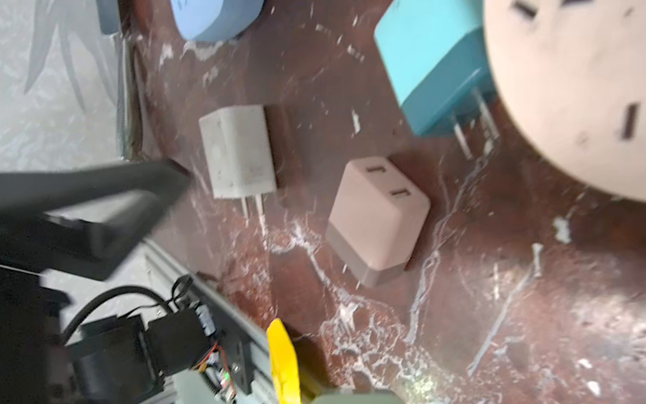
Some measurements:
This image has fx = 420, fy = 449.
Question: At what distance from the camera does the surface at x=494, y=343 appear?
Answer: 17.4 centimetres

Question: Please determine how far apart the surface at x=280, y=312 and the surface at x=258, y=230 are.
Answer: 6.7 centimetres

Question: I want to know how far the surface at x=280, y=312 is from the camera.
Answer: 35.1 centimetres

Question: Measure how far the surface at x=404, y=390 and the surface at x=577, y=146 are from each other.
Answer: 17.0 centimetres

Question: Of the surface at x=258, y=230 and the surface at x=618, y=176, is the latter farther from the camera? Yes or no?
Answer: no

